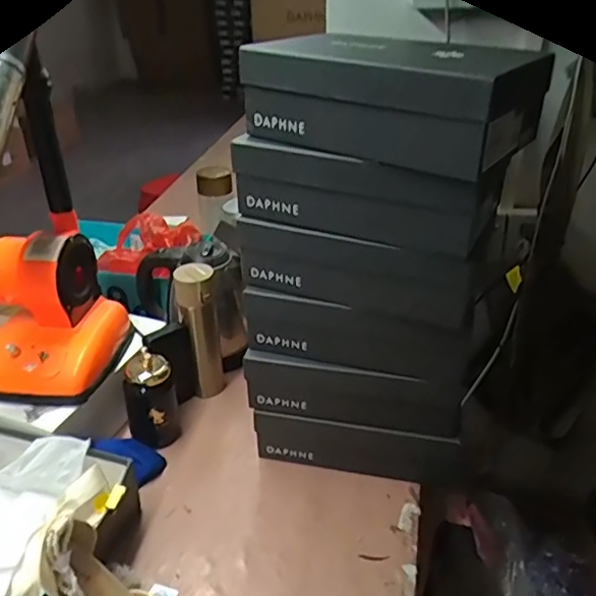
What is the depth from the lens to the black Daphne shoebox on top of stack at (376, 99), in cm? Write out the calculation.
Edge pixels: (240, 83), (540, 112)
Actual size across the view ≈ 33.3 cm
Size in the image = √((540 − 240)² + (112 − 83)²) = 301 px
Focal length ≈ 590 px
Depth = focal length × actual size / size in the image = 590 × 33.3 / 301 = 65.3 cm
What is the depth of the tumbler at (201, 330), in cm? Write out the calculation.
Edge pixels: (191, 263), (205, 398)
Actual size across the view ≈ 23.1 cm
Size in the image = √((205 − 191)² + (398 − 263)²) = 136 px
Depth = focal length × actual size / size in the image = 590 × 23.1 / 136 = 100.2 cm
